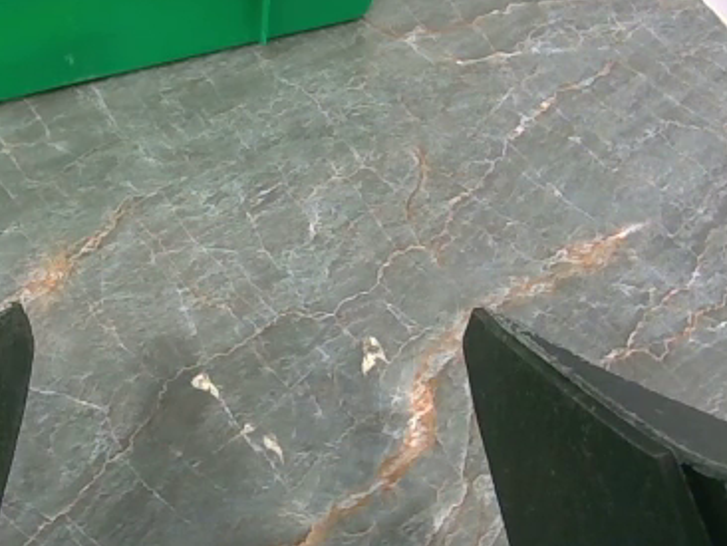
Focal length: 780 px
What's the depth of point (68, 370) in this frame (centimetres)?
Maybe 20.5 cm.
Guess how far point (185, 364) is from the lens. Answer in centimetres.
Approximately 21.2 cm.
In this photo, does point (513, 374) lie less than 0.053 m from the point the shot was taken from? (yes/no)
No
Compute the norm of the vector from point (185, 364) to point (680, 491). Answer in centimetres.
Best guess: 15.2 cm.
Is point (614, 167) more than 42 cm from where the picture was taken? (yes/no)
No
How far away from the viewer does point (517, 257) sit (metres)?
Looks like 0.247 m.
